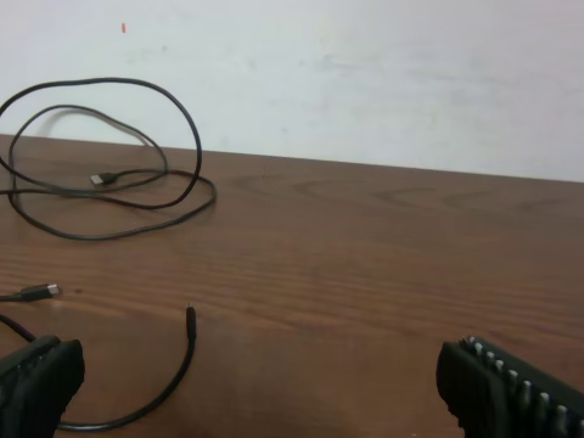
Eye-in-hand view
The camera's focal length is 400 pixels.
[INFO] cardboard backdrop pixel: cardboard backdrop not found
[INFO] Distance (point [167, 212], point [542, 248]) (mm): 433
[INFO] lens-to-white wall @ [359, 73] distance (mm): 558
